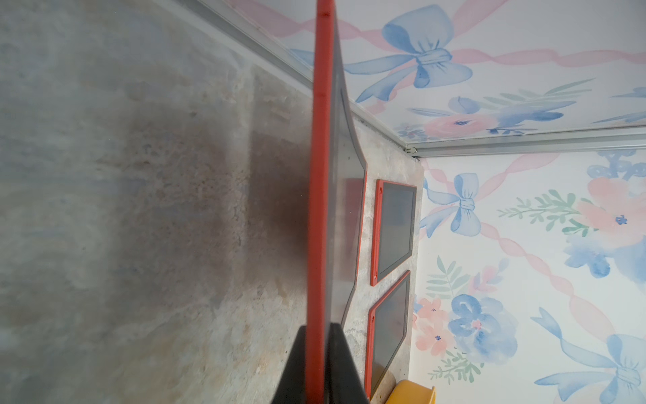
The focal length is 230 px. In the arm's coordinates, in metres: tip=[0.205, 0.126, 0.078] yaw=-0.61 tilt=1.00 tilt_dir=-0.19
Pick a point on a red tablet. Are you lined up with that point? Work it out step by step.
Red tablet: pixel (395, 197)
Going straight down, the gripper lands at: (225, 288)
Error right in the image ≈ 0.312 m
Error up in the image ≈ 0.029 m
Image right, in the arm's axes = (cos(yaw), sin(yaw)) = (cos(-0.61), sin(-0.61)) = (0.820, -0.573)
Image up, in the arm's axes = (-sin(yaw), cos(yaw)) = (0.573, 0.820)
Move = error right × image right + error up × image up = 0.312 × (0.820, -0.573) + 0.029 × (0.573, 0.820) = (0.272, -0.155) m
Goal = tip + move = (0.205, 0.126) + (0.272, -0.155) = (0.477, -0.029) m
Distance to move = √(0.272² + (-0.155)²) = 0.313 m
Lined up (within 0.02 m)? 0.313 ≥ 0.02, so no
